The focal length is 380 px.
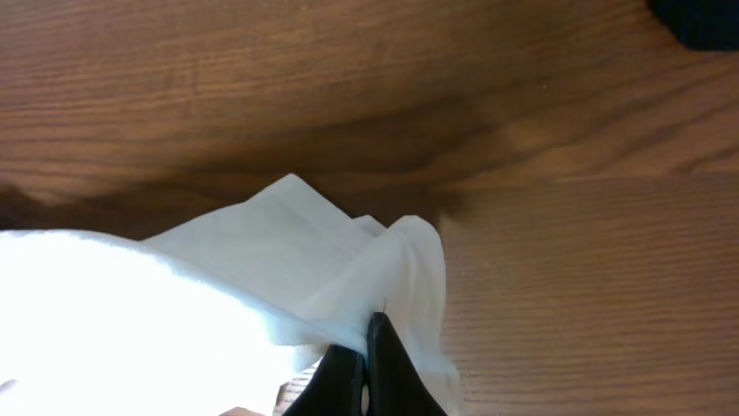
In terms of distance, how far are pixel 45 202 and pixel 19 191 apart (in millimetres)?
28

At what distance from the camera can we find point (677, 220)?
0.22m

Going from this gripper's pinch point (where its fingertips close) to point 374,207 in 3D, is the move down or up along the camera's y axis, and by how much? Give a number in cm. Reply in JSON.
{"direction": "up", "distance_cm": 3.4}

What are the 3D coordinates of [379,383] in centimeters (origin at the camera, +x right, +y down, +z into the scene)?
(0.2, 2.9, 6.2)

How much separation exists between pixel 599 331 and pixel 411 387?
0.23m

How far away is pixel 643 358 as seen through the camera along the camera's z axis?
0.23 m

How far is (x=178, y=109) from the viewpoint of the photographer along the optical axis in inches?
11.15

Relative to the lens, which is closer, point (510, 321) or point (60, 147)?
point (510, 321)

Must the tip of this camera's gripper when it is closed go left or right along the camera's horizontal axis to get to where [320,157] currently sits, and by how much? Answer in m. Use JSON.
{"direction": "left", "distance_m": 0.032}

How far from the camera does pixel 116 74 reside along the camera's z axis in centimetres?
29.3

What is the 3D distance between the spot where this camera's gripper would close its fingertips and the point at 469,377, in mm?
184

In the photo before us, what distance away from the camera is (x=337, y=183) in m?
0.26

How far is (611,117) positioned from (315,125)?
0.621 feet

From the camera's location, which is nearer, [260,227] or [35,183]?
[260,227]

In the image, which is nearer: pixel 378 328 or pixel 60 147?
pixel 378 328

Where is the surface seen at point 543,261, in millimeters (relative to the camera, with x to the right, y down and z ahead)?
(113, 35, 237)

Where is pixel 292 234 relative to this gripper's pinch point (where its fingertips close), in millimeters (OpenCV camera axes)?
(-50, -16, 163)

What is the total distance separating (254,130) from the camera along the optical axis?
27.2 centimetres

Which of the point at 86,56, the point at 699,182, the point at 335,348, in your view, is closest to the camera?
the point at 335,348

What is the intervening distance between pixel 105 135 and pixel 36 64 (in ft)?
0.30

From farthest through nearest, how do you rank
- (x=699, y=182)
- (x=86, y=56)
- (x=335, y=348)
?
(x=86, y=56), (x=699, y=182), (x=335, y=348)

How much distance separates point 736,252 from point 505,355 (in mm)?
146

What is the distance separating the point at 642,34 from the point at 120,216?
38.5 cm

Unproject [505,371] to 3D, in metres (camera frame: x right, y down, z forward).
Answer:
(0.091, 0.108, 0.243)

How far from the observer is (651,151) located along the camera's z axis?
0.736 ft

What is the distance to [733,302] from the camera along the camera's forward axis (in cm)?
21.8

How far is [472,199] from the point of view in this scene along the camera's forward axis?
9.63 inches
